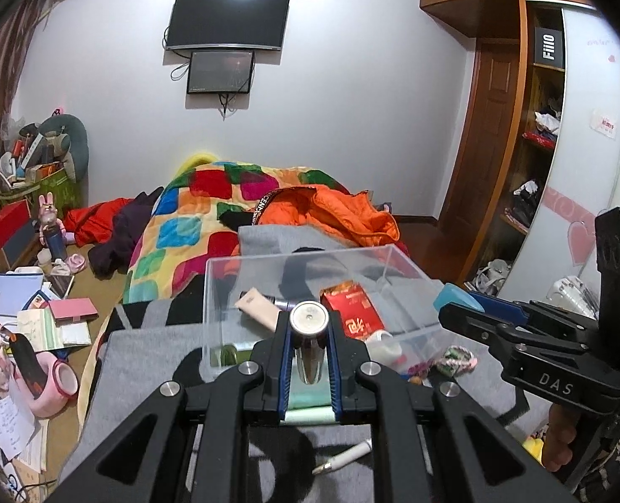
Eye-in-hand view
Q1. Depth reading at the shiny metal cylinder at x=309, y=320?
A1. Approx. 10 cm

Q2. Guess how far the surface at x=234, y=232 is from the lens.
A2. Approx. 70 cm

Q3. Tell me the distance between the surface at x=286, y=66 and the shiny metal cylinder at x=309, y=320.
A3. Approx. 180 cm

